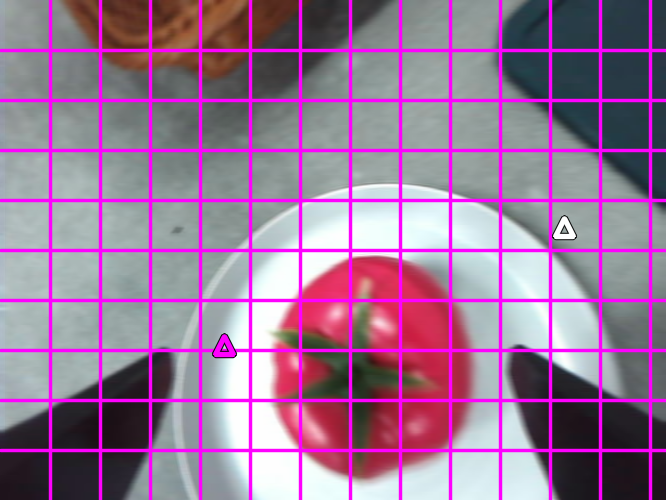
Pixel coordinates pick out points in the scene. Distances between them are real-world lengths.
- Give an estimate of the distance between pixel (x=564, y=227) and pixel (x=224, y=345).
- 17 cm
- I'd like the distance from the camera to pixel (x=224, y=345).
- 23 cm
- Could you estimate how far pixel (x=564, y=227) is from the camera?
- 22 cm
